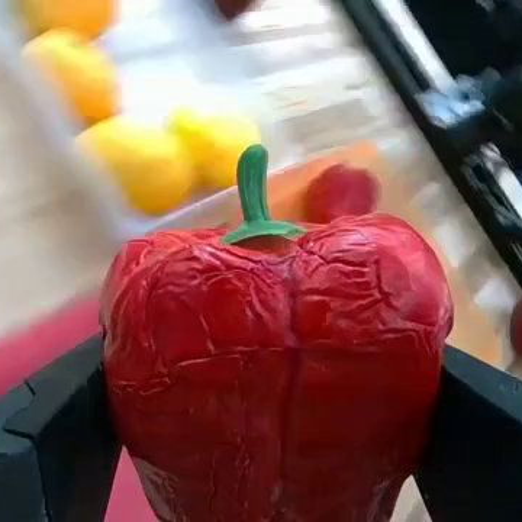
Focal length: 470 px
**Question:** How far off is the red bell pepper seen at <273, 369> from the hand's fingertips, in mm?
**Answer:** The red bell pepper seen at <273, 369> sits 36 mm from the gripper's fingertips.

